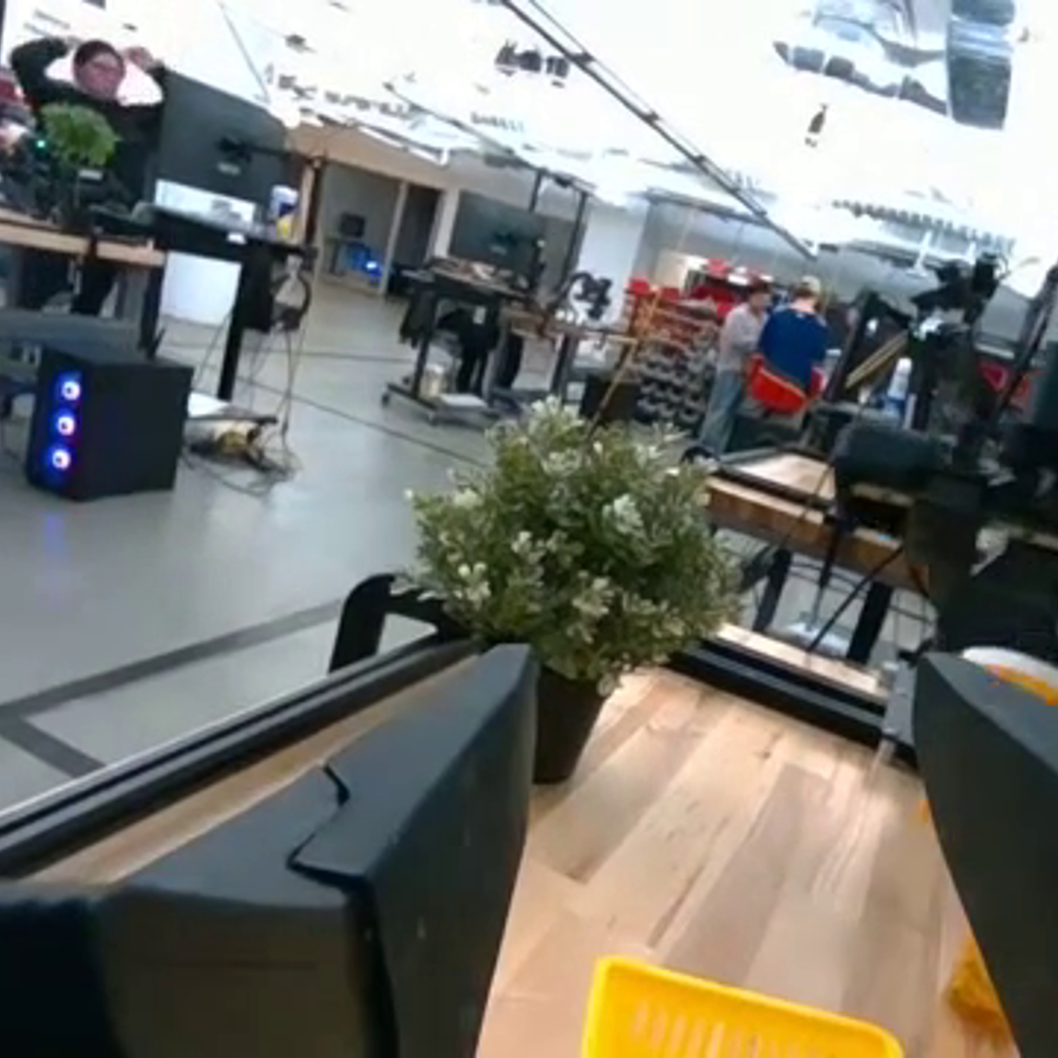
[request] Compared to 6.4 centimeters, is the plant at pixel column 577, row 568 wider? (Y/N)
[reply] Y.
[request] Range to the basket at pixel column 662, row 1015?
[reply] Somewhere near 34.0 centimeters.
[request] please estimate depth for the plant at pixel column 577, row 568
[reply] Estimated at 50.1 centimeters.
